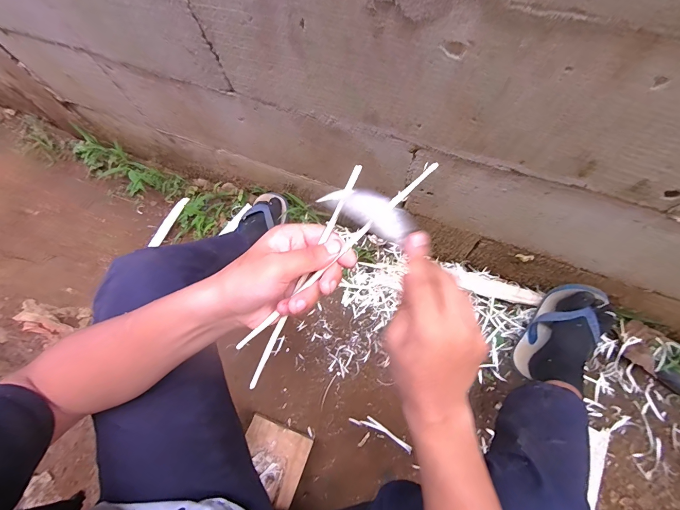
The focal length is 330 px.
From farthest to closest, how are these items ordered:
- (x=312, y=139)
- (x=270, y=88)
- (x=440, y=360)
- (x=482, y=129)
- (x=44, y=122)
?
(x=44, y=122), (x=312, y=139), (x=270, y=88), (x=482, y=129), (x=440, y=360)

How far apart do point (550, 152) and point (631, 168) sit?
0.080 m

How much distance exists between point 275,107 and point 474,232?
0.415 metres

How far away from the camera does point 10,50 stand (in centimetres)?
71.2

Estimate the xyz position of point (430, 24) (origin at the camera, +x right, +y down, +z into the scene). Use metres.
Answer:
(0.082, -0.211, 0.298)

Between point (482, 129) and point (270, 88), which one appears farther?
point (270, 88)

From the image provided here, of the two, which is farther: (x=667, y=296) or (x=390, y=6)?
(x=667, y=296)

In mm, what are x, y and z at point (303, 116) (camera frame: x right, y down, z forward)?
(-55, -211, 496)

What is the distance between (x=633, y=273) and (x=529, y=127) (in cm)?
36.3

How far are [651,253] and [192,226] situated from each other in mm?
996

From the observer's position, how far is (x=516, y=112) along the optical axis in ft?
1.128

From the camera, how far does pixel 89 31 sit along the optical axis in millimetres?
520

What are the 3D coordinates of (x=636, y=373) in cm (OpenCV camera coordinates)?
(61.7, 24.6, 68.7)

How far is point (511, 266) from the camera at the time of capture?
2.241 feet

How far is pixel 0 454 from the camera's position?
0.856 ft

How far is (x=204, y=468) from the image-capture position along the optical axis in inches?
15.38

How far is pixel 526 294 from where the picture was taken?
72.4cm

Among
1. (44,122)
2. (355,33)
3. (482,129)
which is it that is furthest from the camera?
(44,122)

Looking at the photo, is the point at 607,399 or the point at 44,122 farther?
the point at 44,122

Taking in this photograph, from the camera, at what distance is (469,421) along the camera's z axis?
0.280 metres

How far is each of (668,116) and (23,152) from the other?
5.125ft

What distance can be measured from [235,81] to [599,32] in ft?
1.423

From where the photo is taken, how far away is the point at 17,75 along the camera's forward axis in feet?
2.623
